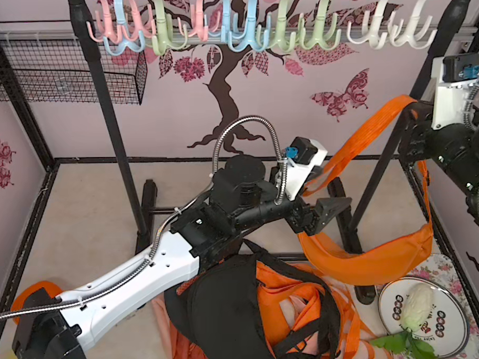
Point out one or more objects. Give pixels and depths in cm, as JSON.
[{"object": "black bag on pile", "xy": [261, 320], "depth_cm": 80.5}, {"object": "white artificial flower", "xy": [417, 307], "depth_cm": 86.6}, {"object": "black wire basket", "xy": [43, 73], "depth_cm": 123.5}, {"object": "orange bags pile", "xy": [236, 324], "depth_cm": 77.4}]
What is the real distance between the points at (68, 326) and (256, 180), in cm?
28.7
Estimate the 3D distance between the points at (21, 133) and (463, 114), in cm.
108.9
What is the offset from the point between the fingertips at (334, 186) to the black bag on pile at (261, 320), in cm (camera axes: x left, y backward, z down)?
10.6, -15.6, 28.0
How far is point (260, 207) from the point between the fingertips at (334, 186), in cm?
15.6
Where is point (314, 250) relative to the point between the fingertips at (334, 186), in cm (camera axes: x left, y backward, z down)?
-0.5, -14.7, 13.1
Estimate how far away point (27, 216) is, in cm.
115.3
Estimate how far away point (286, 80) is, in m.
1.069
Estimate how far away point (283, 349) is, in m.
0.799
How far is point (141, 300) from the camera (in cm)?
48.9
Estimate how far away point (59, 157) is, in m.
1.278
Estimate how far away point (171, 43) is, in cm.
60.3
